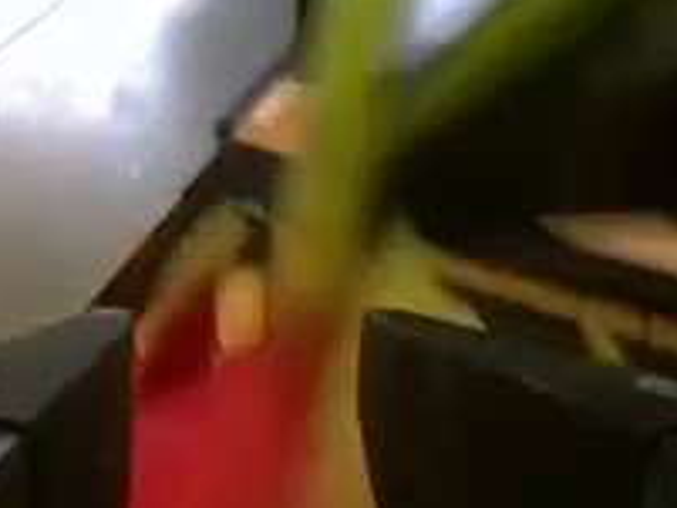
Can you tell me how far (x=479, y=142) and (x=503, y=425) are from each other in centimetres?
8.8

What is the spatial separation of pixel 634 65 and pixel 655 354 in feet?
1.41

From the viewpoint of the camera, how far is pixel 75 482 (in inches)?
2.99

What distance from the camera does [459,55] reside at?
16.8cm

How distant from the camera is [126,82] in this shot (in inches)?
90.26

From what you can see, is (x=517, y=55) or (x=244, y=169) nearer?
(x=517, y=55)

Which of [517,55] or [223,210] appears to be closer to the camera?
[517,55]

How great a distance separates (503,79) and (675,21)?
24 millimetres

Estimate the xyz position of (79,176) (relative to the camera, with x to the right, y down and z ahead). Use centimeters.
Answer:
(-49.8, -14.7, 203.6)

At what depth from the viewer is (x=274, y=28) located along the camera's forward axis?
2491mm

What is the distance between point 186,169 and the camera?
206.4cm

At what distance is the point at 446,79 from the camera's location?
0.17 m

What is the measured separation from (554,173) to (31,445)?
0.373 ft

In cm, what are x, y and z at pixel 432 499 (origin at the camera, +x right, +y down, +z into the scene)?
(0.7, 2.0, 9.5)

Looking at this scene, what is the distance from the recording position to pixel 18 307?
1.76m

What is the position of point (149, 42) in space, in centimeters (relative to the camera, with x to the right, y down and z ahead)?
(-43.2, -48.3, 243.2)

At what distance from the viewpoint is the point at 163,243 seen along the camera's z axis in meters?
0.61

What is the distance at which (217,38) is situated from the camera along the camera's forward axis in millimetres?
2446
